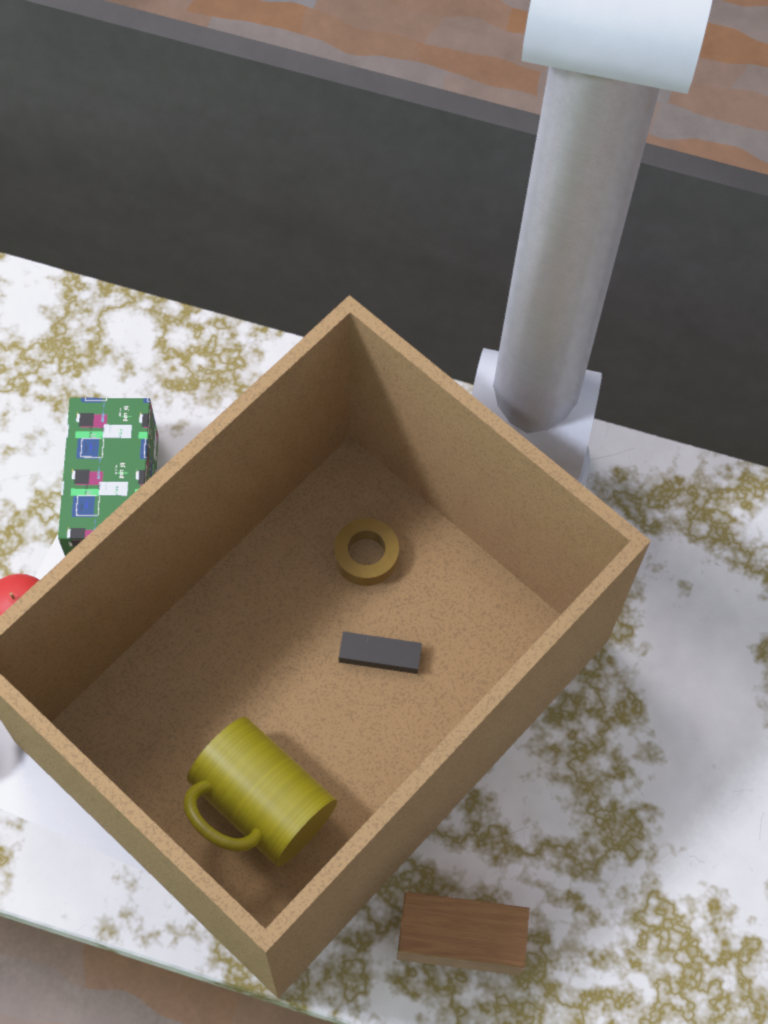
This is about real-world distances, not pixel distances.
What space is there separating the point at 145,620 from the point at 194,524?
0.362 feet

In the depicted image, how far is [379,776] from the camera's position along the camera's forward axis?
138.0cm

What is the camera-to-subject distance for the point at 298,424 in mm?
1381

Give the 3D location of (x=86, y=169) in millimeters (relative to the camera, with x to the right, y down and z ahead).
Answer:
(-283, -326, 1614)

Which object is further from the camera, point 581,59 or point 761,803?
point 761,803

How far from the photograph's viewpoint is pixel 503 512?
53.89 inches

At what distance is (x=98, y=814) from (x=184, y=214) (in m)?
0.618

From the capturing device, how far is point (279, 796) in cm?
130.2

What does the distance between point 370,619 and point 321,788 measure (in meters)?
0.171

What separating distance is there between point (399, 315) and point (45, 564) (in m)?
0.451

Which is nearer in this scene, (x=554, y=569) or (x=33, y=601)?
(x=33, y=601)

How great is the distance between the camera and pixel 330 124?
143.2 centimetres

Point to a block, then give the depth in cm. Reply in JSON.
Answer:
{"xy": [380, 652], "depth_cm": 140.8}

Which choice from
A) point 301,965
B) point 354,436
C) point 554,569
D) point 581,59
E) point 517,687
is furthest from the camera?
point 354,436

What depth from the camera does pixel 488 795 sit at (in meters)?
1.379

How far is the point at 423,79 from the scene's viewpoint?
2.770m

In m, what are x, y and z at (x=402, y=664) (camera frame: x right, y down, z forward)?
(0.015, 0.126, 1.405)

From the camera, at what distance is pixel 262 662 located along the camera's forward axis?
4.650 ft
